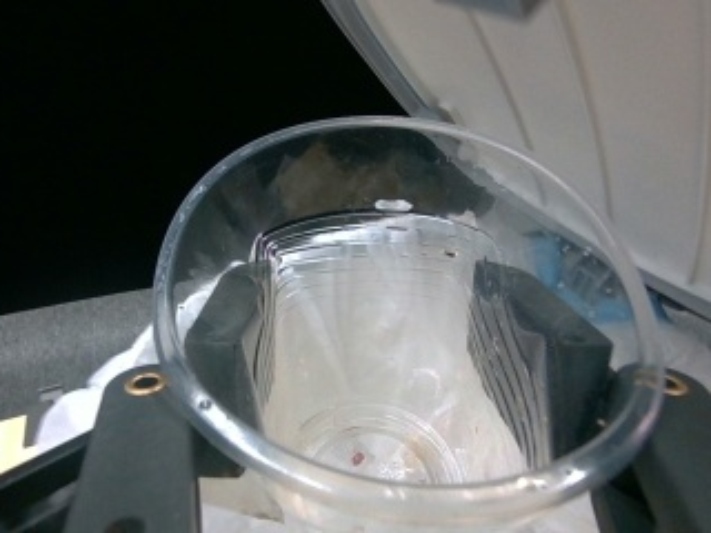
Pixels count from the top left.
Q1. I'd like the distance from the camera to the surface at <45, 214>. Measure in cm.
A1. 109.8 cm

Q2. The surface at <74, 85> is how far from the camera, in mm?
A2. 921 mm

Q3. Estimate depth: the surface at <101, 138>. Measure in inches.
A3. 39.8 in

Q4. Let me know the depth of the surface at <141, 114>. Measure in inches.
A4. 39.4 in

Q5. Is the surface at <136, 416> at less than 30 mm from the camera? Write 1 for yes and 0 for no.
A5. 0

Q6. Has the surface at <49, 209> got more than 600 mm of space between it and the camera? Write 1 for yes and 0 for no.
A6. 1

